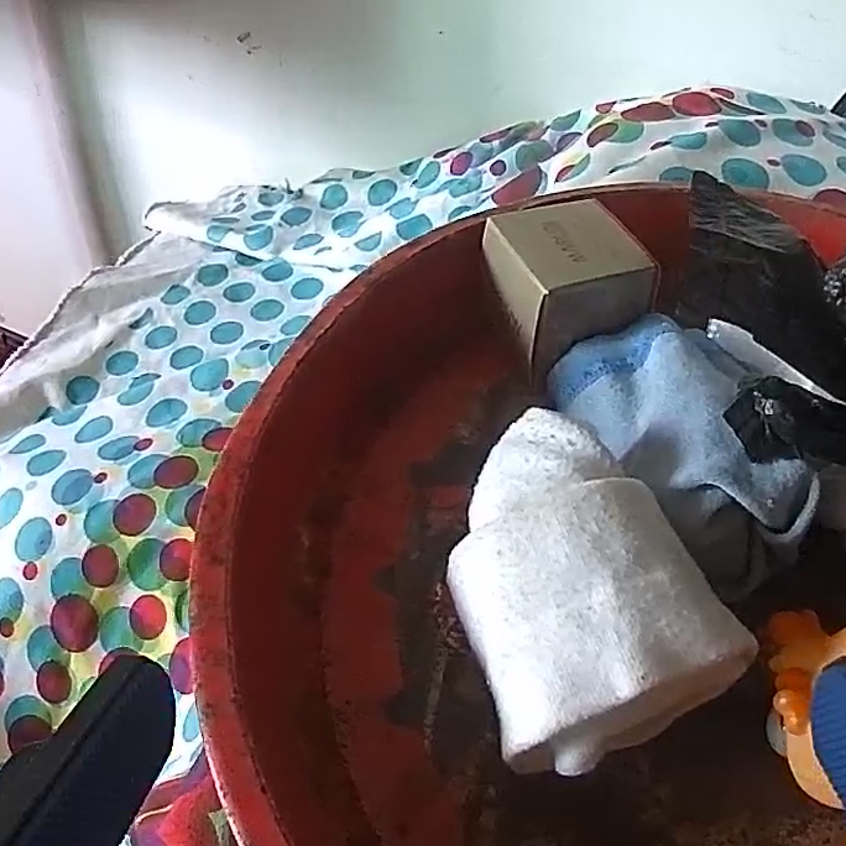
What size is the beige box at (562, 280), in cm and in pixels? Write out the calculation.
Physical span ~ 4.8 cm
Endpoints: (504, 304), (643, 248)
Span in the image = sqrt((643 - 504)**2 + (304 - 248)**2) = 150 px
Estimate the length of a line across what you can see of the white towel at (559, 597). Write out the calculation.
Physical span ~ 5.0 cm
Endpoints: (476, 656), (666, 523)
Span in the image = sqrt((666 - 476)**2 + (656 - 523)**2) = 232 px
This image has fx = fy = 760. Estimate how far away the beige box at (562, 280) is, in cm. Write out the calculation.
Depth = focal length * physical span / span in the image = 760 * 4.8 / 150 = 24.3 cm
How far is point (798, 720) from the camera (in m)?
0.148
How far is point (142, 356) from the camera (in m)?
0.482
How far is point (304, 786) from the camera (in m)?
0.156
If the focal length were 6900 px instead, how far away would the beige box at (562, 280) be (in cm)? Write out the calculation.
Depth = focal length * physical span / span in the image = 6900 * 4.8 / 150 = 220.8 cm
